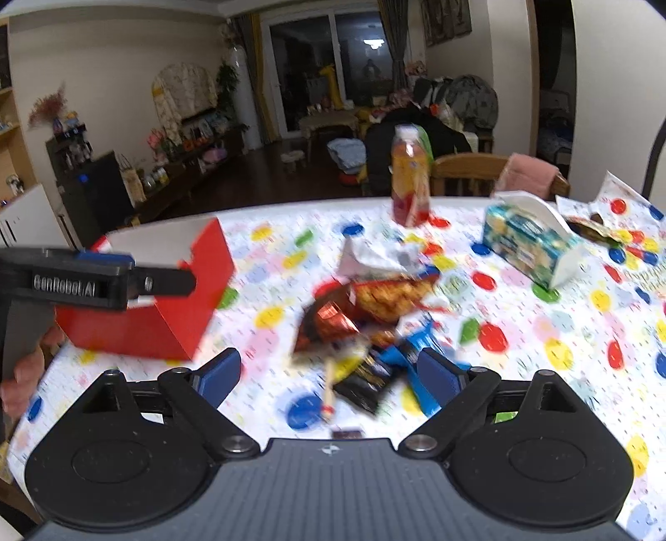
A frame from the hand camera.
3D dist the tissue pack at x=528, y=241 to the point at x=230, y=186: 3199 millimeters
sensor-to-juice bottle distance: 503 millimeters
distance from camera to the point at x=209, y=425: 61 millimeters
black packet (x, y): x=366, y=383
